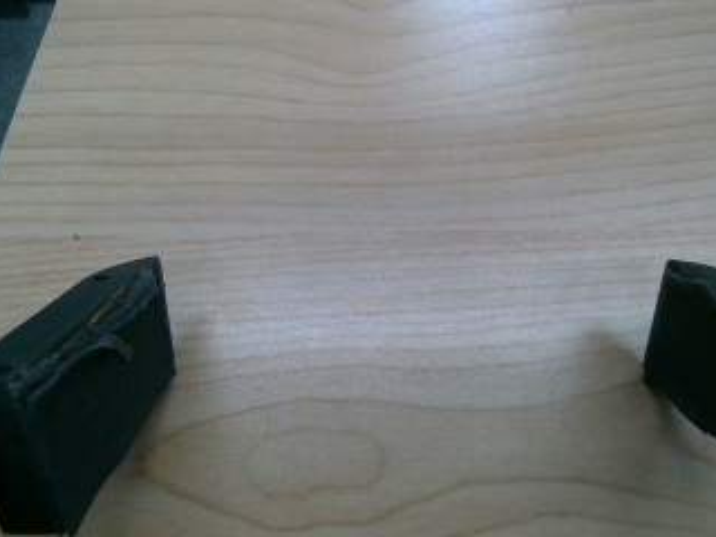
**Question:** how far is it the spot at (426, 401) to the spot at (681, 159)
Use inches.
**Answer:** 3in

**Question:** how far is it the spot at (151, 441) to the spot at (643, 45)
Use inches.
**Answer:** 6in

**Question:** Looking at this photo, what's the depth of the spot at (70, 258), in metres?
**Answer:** 0.11m

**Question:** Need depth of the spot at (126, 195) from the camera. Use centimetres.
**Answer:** 11cm

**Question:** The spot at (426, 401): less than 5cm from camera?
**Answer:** no

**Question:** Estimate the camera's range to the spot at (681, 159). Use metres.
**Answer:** 0.12m

